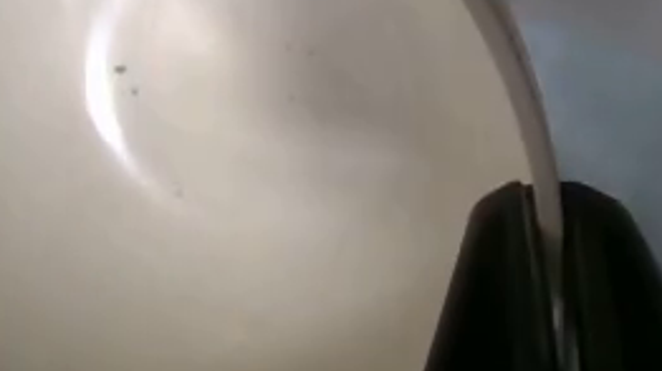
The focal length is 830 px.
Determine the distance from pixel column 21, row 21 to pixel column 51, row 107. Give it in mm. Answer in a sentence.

Measured in 3D, the distance from pixel column 21, row 21 to pixel column 51, row 107 is 19mm.

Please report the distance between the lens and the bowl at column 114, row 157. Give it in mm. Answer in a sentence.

Seen from the camera, the bowl at column 114, row 157 lies at a depth of 202mm.

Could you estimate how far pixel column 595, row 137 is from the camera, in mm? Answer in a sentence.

From the look of it, pixel column 595, row 137 is 642mm from the camera.

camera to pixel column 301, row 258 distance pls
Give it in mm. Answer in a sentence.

From the look of it, pixel column 301, row 258 is 190mm from the camera.

